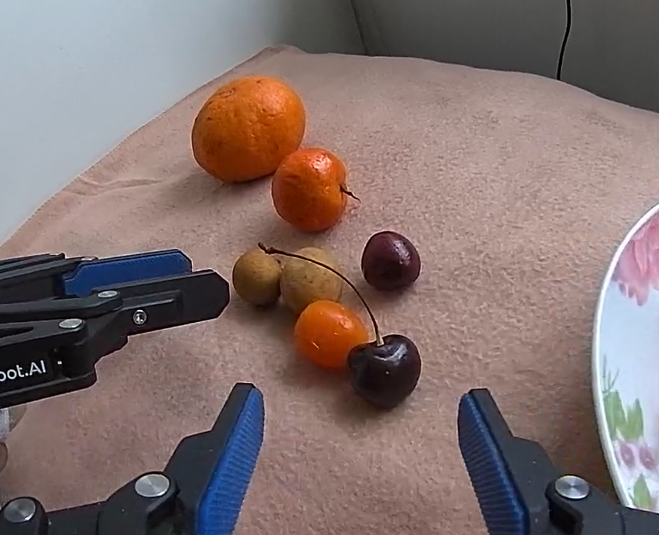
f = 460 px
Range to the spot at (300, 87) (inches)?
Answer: 14.0 in
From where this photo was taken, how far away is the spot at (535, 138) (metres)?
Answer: 0.234 m
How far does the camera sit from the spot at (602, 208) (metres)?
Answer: 0.187 m
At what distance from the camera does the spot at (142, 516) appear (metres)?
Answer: 0.064 m
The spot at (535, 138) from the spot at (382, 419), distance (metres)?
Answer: 0.178 m
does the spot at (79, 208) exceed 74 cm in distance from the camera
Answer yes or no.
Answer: no
